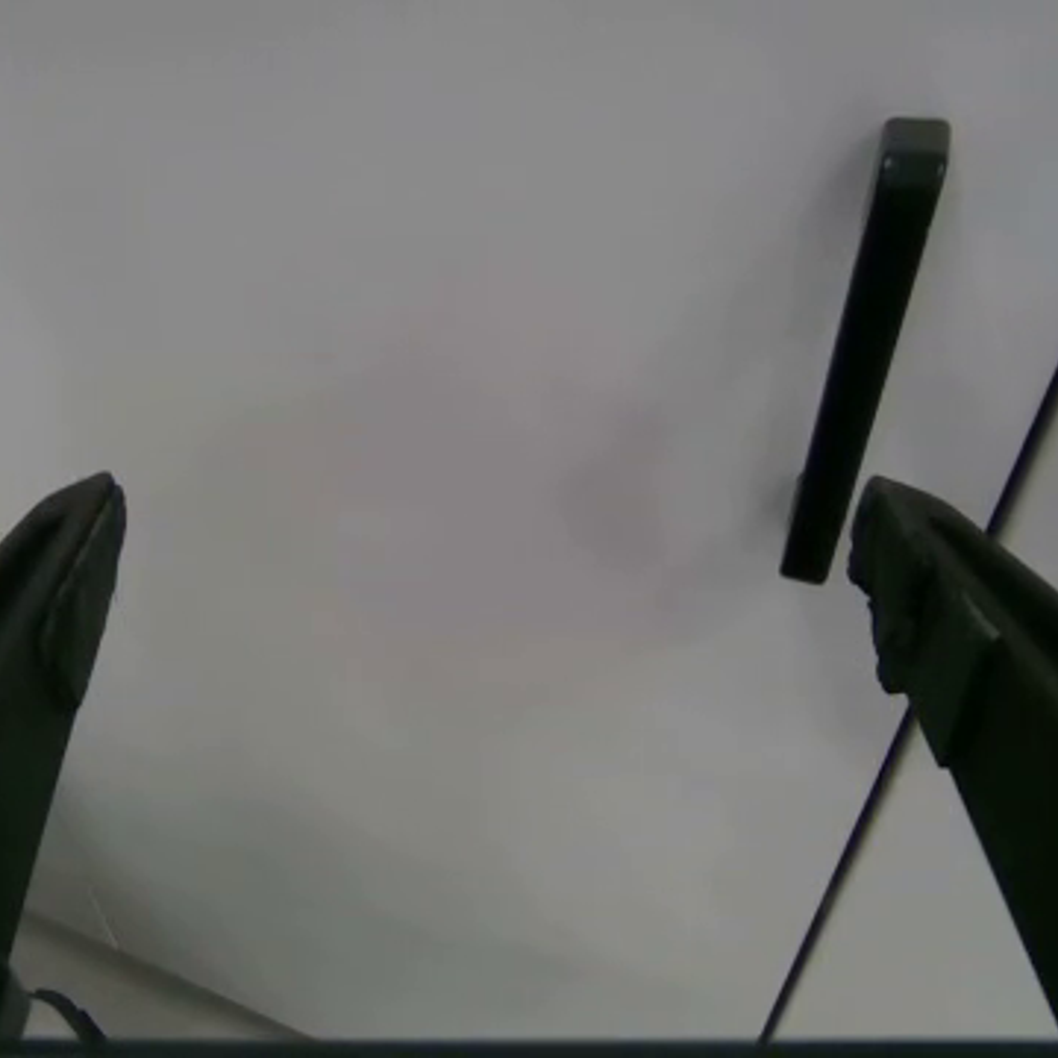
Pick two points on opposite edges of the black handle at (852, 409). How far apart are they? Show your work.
Real span: about 10.3 cm
Opposite edges: (811, 583), (921, 120)
Apparent span = sqrt((921 - 811)^2 + (583 - 120)^2) = 476 px
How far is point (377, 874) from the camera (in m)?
0.437
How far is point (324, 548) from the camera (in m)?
0.324
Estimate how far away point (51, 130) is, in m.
0.266
